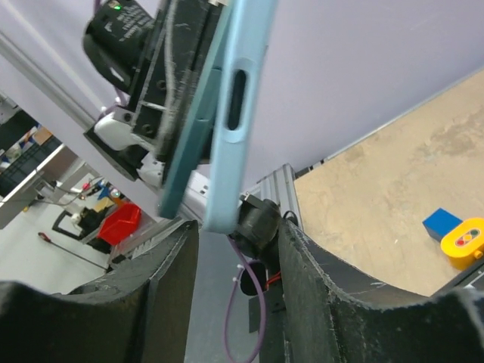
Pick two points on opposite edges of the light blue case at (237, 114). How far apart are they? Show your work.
Physical size ~ 1.2 cm
Opposite edges: (217, 111), (253, 117)
Apparent size = sqrt((253 - 217)**2 + (117 - 111)**2) = 36 px
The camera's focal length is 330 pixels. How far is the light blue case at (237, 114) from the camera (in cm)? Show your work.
Distance = focal length * physical size / apparent size = 330 * 1.2 / 36 = 11.0 cm
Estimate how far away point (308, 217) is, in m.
0.657
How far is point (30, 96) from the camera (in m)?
0.889
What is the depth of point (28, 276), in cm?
242.0
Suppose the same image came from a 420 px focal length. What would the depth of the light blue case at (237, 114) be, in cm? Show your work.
Distance = focal length * physical size / apparent size = 420 * 1.2 / 36 = 14.0 cm
